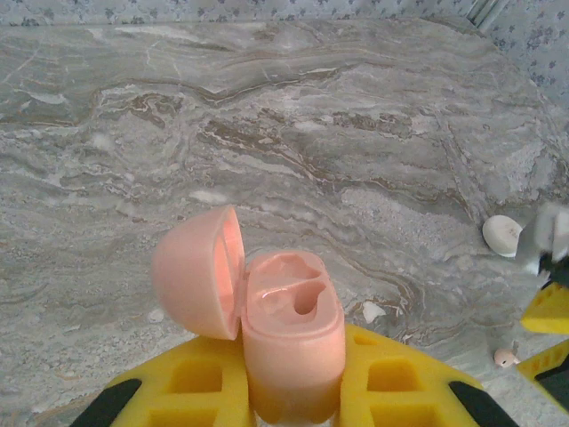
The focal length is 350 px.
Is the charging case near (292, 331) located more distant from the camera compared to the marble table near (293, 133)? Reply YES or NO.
NO
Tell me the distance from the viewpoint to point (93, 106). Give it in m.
roughly 0.338 m
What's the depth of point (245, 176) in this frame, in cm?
roughly 34.6 cm
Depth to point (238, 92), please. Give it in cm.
roughly 40.6 cm
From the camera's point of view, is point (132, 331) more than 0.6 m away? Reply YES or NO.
NO
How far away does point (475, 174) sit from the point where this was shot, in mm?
roughly 452 mm
